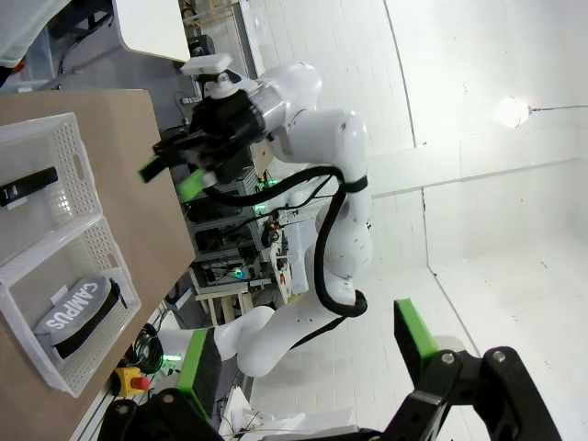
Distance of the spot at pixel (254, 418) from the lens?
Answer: approx. 4.0ft
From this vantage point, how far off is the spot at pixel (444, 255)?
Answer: approx. 14.3ft
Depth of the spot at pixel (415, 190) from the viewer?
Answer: approx. 13.4ft
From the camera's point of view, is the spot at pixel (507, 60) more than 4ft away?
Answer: yep
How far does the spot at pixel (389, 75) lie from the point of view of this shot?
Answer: approx. 11.8ft
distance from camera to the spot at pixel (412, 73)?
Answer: approx. 11.6ft
